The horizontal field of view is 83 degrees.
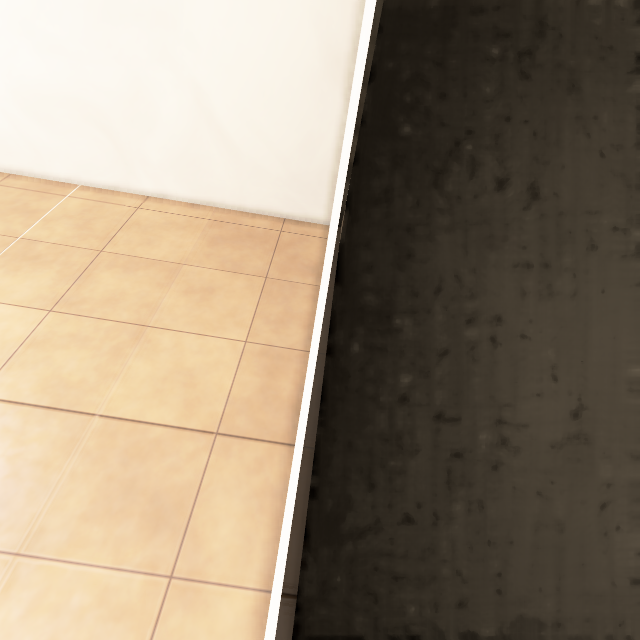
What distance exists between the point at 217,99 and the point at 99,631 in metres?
1.46

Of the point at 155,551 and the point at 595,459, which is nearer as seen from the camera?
the point at 595,459

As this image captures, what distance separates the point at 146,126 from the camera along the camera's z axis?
136.0 centimetres

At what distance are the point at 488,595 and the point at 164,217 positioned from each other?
5.352 ft

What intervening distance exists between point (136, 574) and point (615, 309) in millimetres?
910

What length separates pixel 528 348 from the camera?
85mm

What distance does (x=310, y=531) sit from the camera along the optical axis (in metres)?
0.63

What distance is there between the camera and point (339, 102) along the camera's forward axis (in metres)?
1.23

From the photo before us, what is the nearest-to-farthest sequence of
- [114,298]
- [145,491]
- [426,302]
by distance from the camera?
[426,302]
[145,491]
[114,298]

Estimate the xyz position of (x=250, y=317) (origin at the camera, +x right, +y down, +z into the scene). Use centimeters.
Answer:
(-22.6, -0.8, 118.0)

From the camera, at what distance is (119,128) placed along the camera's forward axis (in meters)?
1.38

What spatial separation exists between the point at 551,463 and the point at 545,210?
0.06 metres

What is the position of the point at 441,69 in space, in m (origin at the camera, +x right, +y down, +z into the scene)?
(0.071, -0.147, 0.213)

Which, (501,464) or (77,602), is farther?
(77,602)

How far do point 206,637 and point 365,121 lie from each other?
1193 mm

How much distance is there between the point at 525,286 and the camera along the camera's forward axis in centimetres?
9.0

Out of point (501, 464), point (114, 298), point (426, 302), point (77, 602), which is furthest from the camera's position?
point (114, 298)

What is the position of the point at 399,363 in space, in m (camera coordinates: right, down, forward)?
(0.044, 0.024, 0.202)

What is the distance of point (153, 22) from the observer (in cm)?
112.5

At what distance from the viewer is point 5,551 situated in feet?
2.31

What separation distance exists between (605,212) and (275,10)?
1360 millimetres

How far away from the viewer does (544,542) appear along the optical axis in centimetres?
7.0

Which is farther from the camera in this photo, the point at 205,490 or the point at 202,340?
the point at 202,340
